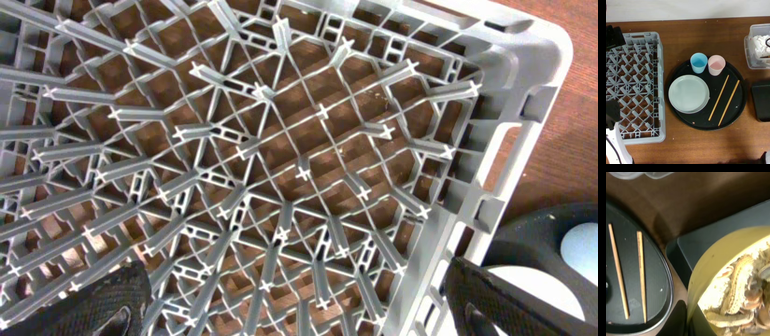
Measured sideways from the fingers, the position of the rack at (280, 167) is 2 centimeters left.
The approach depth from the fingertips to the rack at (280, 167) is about 23 centimeters.
